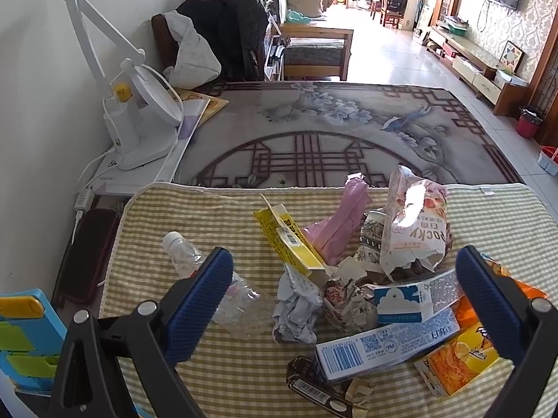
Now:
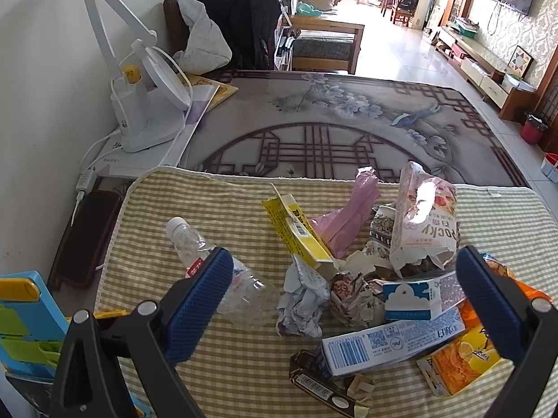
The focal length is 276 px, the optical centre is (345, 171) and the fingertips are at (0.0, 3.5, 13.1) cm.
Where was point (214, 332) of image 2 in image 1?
[213, 341]
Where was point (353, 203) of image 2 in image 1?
[343, 210]
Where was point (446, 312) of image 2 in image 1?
[439, 313]
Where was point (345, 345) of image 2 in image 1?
[338, 349]
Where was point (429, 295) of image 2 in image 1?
[418, 298]
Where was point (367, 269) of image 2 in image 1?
[358, 274]
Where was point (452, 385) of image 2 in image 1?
[450, 385]
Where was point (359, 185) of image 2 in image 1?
[348, 191]
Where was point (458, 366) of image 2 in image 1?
[455, 366]
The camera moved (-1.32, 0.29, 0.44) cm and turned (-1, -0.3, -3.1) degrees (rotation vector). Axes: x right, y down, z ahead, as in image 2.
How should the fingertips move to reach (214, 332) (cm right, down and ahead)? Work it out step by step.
Match in image 1: (213, 341)
Lens distortion: too large to triangulate
Depth ≈ 23.9 cm
Right of the camera ≈ -14.3 cm
Down from the camera ≈ 17.6 cm
Offset = (right, down, depth) − fingertips = (-14.3, 17.6, 23.9) − (0.0, 3.5, 13.1) = (-14.3, 14.1, 10.8) cm
Between the fingers? no
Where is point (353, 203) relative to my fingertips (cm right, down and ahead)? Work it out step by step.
Match in image 1: (343, 210)
Lens distortion: small
Corrected for the turn = (343, 210) rotated by (1, 0.3, 3.1) degrees = (342, 205)
Parallax in x = 342 − 353 = -11 px
Pixels from centre = 342 − 345 = -3 px
Depth = (focal length × move right − pixels from centre × move ahead) / parallax = (276 × (-1.32) − (-3) × 0.44) / (-11) = (-364.32 − (-1.32)) / (-11) = -363 / (-11) = 33.0 cm
Right of the camera = (x − centre x) × depth / focal length = (353 − 345) × 33.0 / 276 = 1.0 cm
Down from the camera = (y − centre y) × depth / focal length = (203 − 171) × 33.0 / 276 = 3.8 cm
Offset = (right, down, depth) − fingertips = (1.0, 3.8, 33.0) − (0.0, 3.5, 13.1) = (1.0, 0.3, 19.9) cm
Between the fingers? no
